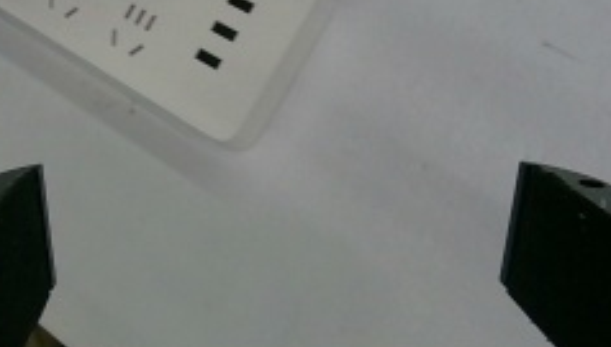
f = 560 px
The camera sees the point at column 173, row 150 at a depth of 27 centimetres.
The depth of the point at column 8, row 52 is 29 centimetres.
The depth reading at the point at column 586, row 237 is 9 centimetres.
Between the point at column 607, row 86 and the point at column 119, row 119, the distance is 22 centimetres.
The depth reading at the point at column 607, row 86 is 24 centimetres.
